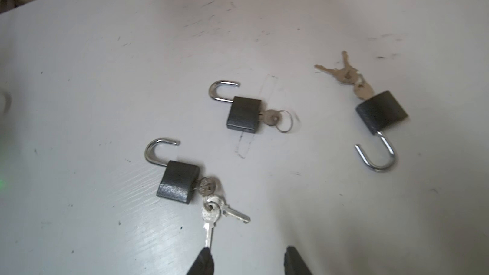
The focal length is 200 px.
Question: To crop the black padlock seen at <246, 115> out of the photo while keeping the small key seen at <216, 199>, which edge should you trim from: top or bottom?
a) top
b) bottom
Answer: a)

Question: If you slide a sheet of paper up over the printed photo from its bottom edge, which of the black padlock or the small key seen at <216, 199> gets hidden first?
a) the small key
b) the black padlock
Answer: a)

